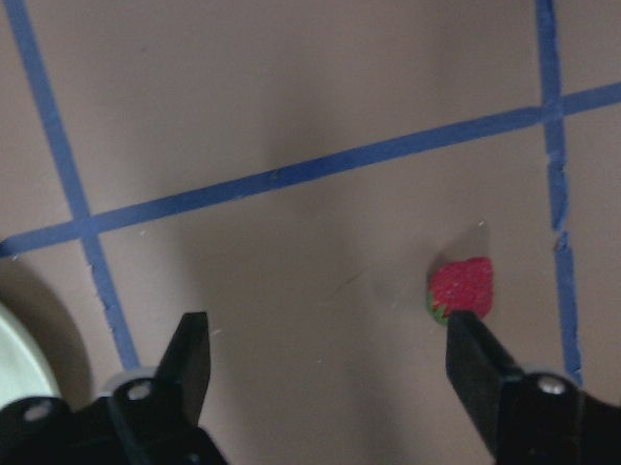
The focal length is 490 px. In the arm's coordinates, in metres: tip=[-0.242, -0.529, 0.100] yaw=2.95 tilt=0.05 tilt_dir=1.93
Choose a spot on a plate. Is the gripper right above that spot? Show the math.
Plate: pixel (6, 369)
Where the gripper would land: (314, 239)
Offset right in the picture: about -0.165 m
Offset up in the picture: about -0.067 m
Picture right, in the arm's axes = (cos(yaw), sin(yaw)) = (cos(2.95), sin(2.95)) = (-0.982, 0.190)
Picture up, in the arm's axes = (-sin(yaw), cos(yaw)) = (-0.190, -0.982)
Move = offset right * picture right + offset up * picture up = -0.165 * (-0.982, 0.190) + (-0.067) * (-0.190, -0.982) = (0.175, 0.034) m
Goal = tip + move = (-0.242, -0.529) + (0.175, 0.034) = (-0.067, -0.495) m
Length of the move = sqrt(0.175^2 + 0.034^2) = 0.178 m
Lined up (within 0.02 m)? 0.178 >= 0.02, so no
